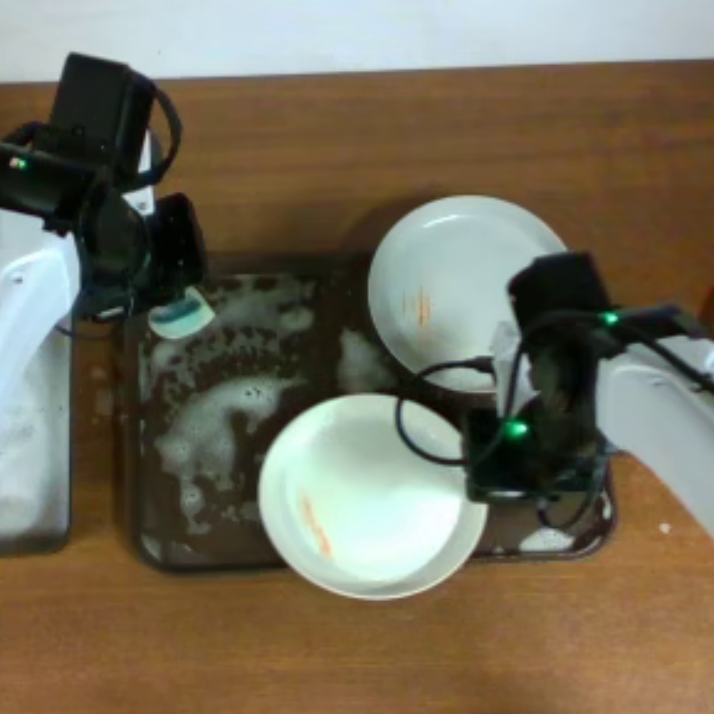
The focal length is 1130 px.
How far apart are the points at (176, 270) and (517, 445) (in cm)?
26.8
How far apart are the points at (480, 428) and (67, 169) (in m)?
0.366
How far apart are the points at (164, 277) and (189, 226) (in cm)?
3.9
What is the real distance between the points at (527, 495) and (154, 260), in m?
0.315
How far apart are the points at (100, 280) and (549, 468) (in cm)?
33.4
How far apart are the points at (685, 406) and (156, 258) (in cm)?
35.6
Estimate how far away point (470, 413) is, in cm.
82.2
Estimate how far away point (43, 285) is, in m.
0.577
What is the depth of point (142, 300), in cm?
78.4
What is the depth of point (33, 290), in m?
0.569
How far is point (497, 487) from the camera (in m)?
0.803
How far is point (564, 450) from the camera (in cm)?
75.7
